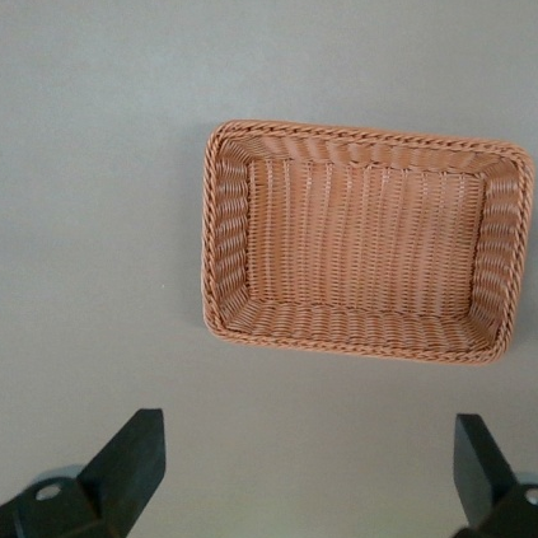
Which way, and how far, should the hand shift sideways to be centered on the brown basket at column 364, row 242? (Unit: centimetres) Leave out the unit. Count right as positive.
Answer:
+3.7
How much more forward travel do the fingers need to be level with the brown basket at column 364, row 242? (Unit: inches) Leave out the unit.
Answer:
16.9
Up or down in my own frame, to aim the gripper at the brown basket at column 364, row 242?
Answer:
up
